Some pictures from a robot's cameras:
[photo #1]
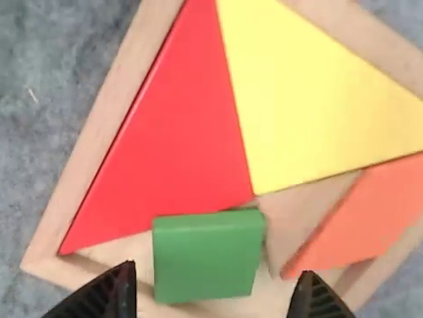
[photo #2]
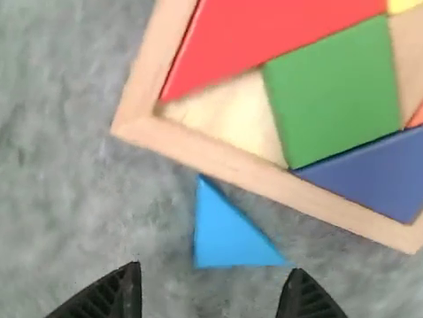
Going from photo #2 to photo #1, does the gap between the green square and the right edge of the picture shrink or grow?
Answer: Grow
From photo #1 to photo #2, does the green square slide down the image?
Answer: No
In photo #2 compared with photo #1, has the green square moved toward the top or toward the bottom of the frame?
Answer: Toward the top
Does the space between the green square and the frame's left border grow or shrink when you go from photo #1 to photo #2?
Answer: Grow
